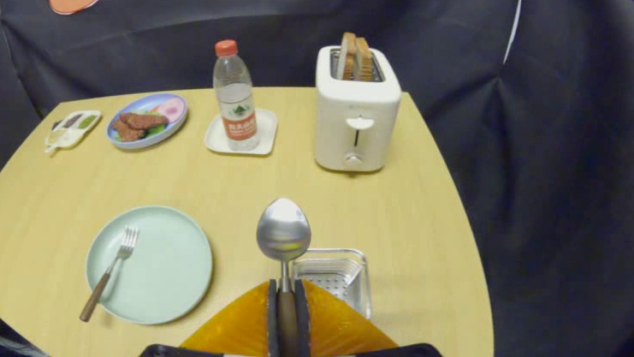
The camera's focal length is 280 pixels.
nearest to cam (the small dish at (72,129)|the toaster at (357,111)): toaster
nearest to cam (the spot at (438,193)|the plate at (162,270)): plate at (162,270)
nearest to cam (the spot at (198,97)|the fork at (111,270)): fork at (111,270)
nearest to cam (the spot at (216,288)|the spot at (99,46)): spot at (216,288)
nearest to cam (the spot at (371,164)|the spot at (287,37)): spot at (371,164)
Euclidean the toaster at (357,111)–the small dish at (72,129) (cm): 72.4
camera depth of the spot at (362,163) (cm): 45.5
